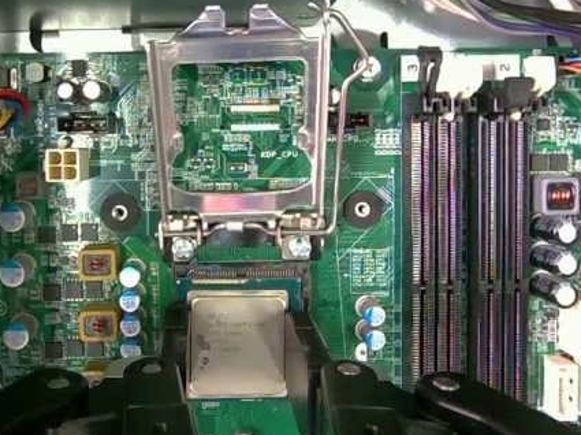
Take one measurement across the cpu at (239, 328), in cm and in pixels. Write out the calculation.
Real size ≈ 3.2 cm
Edge pixels: (239, 290), (239, 398)
Apparent size = 398 - 290 = 108 px
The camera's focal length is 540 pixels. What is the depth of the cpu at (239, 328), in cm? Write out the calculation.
Depth = focal length × real size / apparent size = 540 × 3.2 / 108 = 16.0 cm
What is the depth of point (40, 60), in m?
0.166
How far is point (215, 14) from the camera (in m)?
0.135
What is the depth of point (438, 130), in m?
0.162
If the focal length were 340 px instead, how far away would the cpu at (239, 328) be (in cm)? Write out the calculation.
Depth = focal length × real size / apparent size = 340 × 3.2 / 108 = 10.1 cm
